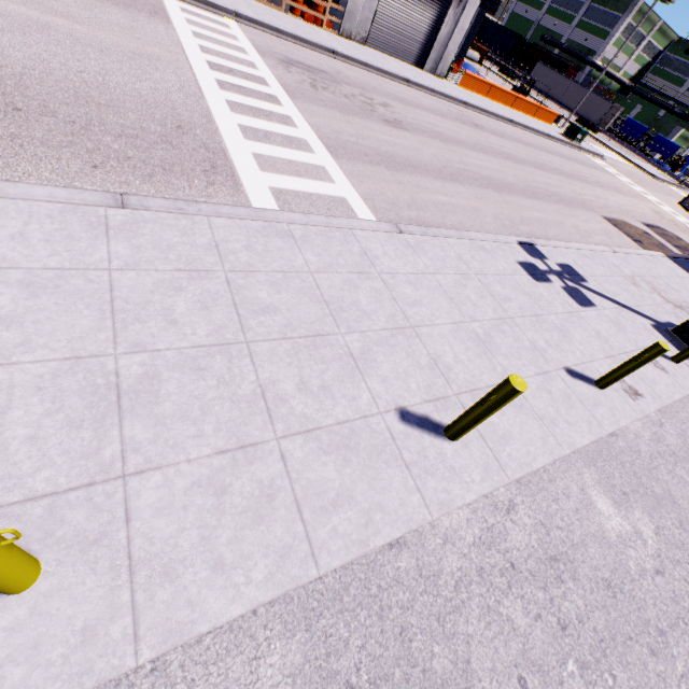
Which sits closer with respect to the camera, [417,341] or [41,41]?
[417,341]

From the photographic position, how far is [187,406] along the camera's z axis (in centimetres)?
335

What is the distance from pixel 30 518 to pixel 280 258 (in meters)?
4.03

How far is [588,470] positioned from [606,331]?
4.40 m

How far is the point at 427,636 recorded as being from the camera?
299 cm

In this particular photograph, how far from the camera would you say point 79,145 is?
5719mm

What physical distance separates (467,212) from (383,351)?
7.55m

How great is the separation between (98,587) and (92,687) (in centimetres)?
52

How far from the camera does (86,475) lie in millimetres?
2719

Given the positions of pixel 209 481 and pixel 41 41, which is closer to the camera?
pixel 209 481

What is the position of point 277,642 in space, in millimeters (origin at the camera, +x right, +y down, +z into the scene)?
(-510, 2256, 2611)

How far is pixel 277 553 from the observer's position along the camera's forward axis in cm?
285

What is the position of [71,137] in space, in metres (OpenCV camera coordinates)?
(-4.59, -3.48, 5.79)

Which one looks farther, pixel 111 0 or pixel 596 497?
pixel 111 0

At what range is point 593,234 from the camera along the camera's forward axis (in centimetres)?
1408

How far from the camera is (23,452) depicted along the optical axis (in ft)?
8.75

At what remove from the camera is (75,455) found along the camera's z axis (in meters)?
2.77

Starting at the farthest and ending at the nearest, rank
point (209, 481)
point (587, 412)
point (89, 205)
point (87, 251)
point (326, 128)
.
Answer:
point (326, 128) → point (587, 412) → point (89, 205) → point (87, 251) → point (209, 481)

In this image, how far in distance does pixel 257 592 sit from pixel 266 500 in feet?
2.21

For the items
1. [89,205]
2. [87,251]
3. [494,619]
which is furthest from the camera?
[89,205]

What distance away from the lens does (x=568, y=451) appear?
490 centimetres

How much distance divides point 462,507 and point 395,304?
122 inches

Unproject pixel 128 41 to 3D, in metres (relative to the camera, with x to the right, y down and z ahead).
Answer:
(-5.83, -8.18, 9.30)
